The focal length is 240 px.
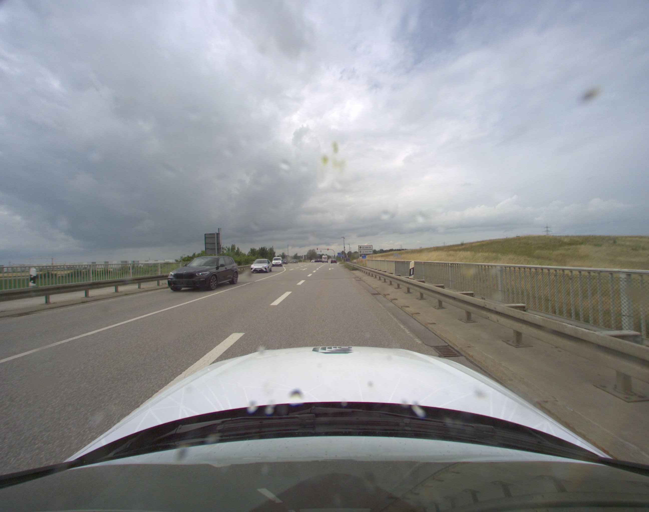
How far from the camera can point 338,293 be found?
10.3 metres

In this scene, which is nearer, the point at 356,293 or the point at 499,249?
the point at 356,293

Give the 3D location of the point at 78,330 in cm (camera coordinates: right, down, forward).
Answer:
(-550, 164, 534)

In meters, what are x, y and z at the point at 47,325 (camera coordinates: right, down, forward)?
(-6.75, 1.68, 5.82)

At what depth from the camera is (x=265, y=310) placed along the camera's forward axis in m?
7.10

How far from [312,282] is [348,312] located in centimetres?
928

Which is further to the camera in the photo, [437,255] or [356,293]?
[437,255]

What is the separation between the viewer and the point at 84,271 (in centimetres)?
1240

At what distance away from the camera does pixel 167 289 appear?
12909mm

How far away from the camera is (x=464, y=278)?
22.3 ft

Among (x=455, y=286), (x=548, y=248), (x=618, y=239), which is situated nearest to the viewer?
(x=455, y=286)

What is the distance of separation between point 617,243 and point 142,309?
74884mm

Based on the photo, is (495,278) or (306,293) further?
(306,293)

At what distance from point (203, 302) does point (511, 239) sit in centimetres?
7577

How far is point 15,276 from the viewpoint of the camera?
967cm

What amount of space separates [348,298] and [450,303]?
444 centimetres

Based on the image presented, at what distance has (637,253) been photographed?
41905mm

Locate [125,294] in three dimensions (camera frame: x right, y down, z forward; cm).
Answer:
(-892, 174, 1061)

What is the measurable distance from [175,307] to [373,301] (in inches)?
255

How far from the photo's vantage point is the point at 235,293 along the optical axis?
11.0 m

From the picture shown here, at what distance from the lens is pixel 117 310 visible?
24.3 ft

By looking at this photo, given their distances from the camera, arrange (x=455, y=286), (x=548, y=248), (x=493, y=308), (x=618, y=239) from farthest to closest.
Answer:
(x=618, y=239) > (x=548, y=248) > (x=455, y=286) > (x=493, y=308)

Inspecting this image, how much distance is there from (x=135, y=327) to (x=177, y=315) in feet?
3.54
